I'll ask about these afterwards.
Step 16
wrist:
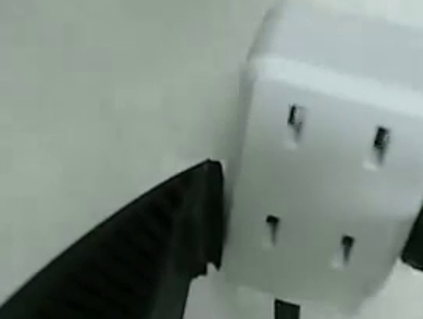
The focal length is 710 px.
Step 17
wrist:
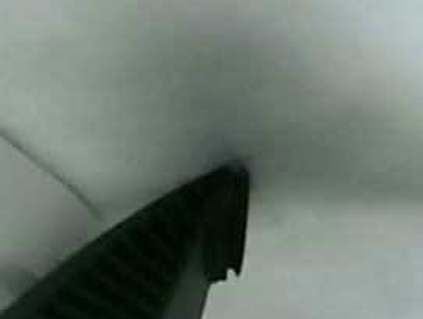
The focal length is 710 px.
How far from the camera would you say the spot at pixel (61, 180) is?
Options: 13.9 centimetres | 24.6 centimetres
13.9 centimetres
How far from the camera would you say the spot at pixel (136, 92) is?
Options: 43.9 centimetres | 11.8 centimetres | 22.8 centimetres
11.8 centimetres
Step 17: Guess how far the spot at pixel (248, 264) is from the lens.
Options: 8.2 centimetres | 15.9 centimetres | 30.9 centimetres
15.9 centimetres
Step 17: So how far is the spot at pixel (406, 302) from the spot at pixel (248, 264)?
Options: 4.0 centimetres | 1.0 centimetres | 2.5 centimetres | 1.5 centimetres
4.0 centimetres
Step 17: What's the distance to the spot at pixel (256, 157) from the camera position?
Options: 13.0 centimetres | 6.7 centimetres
13.0 centimetres
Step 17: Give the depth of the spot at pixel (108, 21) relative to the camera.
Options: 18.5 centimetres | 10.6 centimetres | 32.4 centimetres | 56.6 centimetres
10.6 centimetres
